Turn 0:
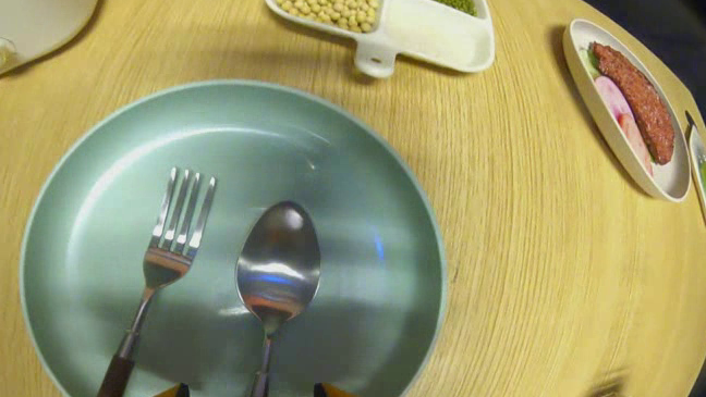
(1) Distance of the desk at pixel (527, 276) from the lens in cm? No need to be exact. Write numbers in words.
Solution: Nineteen centimetres
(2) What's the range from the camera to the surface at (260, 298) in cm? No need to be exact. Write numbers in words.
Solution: Fifteen centimetres
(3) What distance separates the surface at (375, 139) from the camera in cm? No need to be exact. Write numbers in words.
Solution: Sixteen centimetres
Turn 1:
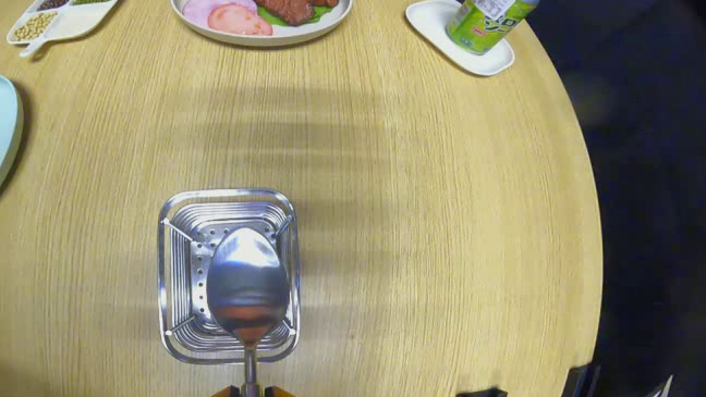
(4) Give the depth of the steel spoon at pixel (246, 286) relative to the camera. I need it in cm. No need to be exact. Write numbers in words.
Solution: Fourteen centimetres
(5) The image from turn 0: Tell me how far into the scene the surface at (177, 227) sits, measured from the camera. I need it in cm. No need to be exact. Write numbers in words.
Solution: Fifteen centimetres
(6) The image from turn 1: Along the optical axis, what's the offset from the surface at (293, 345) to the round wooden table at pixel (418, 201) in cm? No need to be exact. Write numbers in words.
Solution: Six centimetres
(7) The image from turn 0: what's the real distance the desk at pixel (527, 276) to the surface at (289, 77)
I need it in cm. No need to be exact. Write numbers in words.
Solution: Nineteen centimetres
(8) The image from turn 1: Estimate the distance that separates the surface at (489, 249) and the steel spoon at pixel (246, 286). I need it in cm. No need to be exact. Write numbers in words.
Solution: Twenty-five centimetres
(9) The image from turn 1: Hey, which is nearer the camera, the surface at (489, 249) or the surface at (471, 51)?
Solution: The surface at (489, 249)
